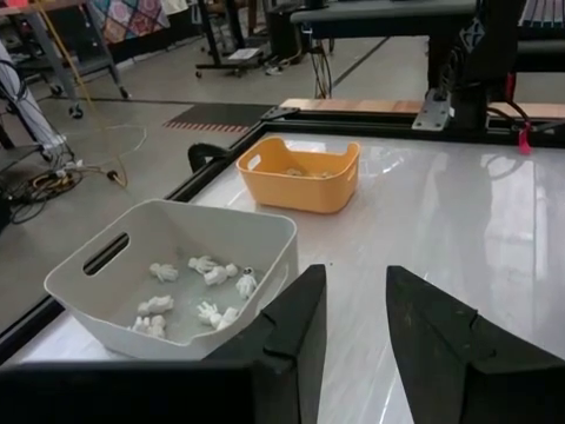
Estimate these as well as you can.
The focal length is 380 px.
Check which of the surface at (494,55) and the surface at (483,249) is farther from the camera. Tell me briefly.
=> The surface at (494,55) is deeper.
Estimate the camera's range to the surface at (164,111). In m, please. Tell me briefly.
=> Estimated at 3.696 metres.
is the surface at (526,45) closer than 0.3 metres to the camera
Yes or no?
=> no
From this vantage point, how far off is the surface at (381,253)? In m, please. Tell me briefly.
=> I'd say 0.408 metres.
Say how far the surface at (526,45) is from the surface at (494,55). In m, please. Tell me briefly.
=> ~0.332 metres
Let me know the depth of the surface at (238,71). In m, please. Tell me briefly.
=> It's about 4.354 metres away.
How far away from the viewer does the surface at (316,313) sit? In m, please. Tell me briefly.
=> Somewhere near 0.076 metres.
